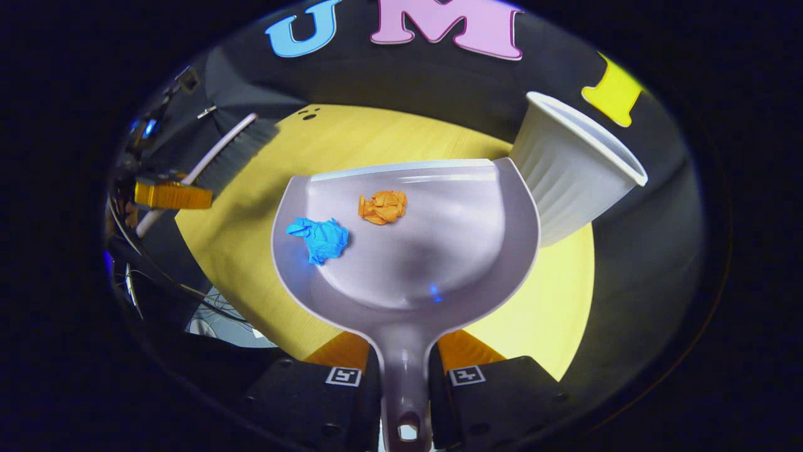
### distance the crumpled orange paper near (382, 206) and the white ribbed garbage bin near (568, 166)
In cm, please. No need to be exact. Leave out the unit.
18

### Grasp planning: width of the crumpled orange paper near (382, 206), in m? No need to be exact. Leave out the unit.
0.04

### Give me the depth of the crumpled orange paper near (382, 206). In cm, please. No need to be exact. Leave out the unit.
17

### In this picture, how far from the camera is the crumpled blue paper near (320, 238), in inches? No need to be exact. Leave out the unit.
6

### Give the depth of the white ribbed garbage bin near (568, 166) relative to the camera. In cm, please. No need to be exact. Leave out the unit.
13

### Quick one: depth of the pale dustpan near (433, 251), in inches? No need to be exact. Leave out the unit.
6

